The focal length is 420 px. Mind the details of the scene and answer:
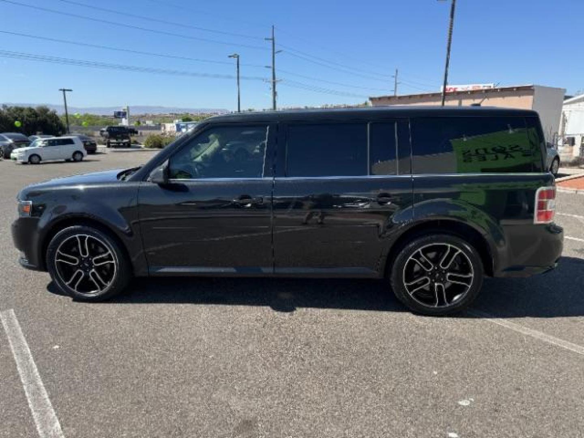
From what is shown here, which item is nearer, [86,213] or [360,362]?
[360,362]

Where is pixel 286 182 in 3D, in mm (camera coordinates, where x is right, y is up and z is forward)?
(-45, 323, 3717)

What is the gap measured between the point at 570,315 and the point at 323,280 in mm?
2363

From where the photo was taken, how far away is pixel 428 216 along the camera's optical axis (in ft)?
11.8

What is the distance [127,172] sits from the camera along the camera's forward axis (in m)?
4.65

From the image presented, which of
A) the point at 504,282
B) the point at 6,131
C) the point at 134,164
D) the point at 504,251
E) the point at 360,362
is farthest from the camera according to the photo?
the point at 6,131

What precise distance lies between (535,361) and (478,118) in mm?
2022

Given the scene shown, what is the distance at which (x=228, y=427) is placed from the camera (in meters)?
2.40

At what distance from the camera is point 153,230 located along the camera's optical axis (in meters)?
3.89

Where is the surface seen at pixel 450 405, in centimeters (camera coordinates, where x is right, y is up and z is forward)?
(98, -115, 257)

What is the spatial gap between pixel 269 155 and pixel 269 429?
2266mm

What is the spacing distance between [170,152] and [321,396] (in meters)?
2.49

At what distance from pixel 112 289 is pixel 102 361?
1133mm

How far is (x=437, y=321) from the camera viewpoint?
374cm

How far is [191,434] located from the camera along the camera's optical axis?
7.70ft

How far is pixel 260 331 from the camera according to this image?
352 cm

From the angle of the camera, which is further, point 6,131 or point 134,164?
point 6,131

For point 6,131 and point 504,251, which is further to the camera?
point 6,131

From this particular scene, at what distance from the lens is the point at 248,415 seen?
8.18 feet

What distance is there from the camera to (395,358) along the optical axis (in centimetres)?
310

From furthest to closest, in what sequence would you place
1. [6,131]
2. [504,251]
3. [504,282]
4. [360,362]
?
[6,131]
[504,282]
[504,251]
[360,362]

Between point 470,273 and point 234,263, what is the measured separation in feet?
7.02

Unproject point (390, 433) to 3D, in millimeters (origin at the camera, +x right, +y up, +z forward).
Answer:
(552, -1203, 2342)
